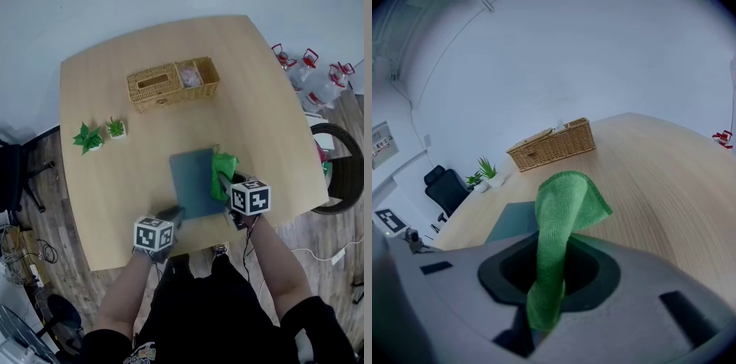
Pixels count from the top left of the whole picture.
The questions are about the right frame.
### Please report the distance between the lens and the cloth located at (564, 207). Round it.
Its depth is about 4 in.

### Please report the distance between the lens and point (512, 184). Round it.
Its depth is about 14 in.

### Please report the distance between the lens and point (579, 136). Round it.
Its depth is about 12 in.

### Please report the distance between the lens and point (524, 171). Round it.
Its depth is about 16 in.

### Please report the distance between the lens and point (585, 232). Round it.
Its depth is about 5 in.

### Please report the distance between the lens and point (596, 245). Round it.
Its depth is about 3 in.

